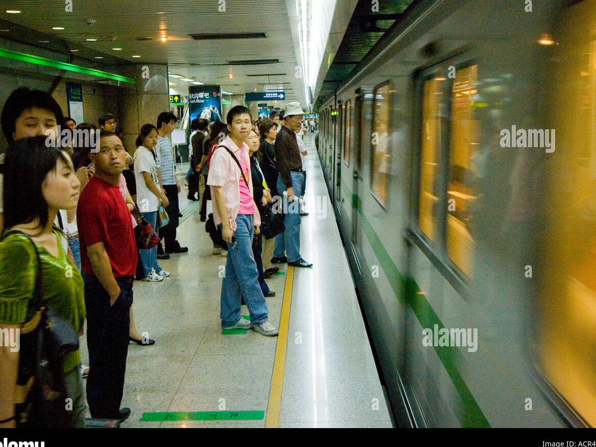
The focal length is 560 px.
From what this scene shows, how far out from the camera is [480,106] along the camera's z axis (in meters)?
2.24

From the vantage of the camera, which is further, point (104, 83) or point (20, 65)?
point (104, 83)

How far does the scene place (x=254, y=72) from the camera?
17523 millimetres

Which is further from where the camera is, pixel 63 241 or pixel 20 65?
pixel 20 65

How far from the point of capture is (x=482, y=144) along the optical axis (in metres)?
2.20

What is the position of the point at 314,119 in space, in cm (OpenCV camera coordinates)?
(184, -1133, 6131)

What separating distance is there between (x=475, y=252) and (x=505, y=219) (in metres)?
0.35

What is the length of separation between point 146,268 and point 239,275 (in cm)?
217

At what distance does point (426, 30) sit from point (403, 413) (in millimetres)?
2283

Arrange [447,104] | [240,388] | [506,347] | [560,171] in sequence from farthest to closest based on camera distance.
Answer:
[240,388]
[447,104]
[506,347]
[560,171]

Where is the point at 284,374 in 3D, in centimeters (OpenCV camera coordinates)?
(-10, 113, 417)

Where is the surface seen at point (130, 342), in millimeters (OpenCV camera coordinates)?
(-1445, 1026, 4836)

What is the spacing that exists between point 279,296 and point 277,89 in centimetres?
2534

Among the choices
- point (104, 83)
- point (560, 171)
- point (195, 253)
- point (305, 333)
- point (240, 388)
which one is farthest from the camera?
point (104, 83)

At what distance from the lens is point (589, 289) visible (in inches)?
58.3

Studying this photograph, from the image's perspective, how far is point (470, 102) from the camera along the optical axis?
239cm

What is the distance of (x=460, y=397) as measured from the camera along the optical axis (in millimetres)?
2397

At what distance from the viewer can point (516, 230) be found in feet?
6.05

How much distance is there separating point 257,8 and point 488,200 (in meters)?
6.25

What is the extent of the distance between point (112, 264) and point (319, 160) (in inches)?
885

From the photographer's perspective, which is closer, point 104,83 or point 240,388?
point 240,388

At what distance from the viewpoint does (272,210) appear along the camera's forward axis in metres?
6.40

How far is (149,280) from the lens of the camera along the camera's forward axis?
263 inches
